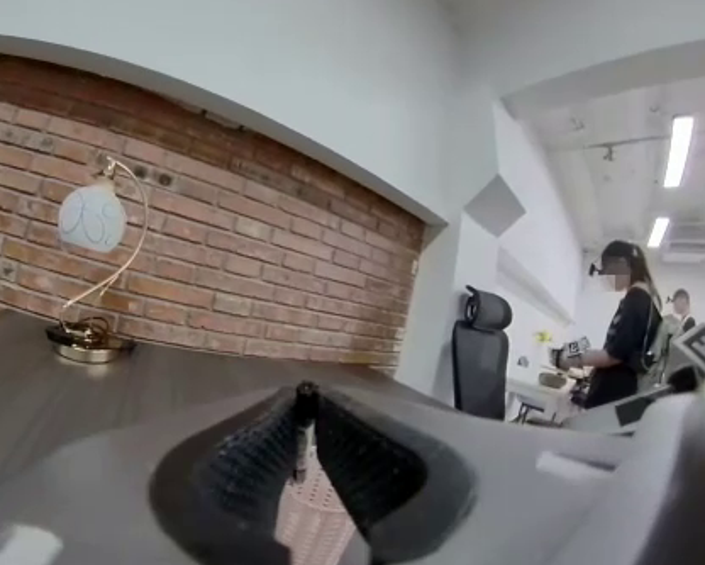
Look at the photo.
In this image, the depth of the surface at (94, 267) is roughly 0.426 m.
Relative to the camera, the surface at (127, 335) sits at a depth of 0.491 m.
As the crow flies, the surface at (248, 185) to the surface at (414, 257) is 0.779 m.
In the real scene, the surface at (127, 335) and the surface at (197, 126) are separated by 0.613 m, point to point.
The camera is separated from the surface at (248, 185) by 0.671 m.
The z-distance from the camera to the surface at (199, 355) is 0.579 m.
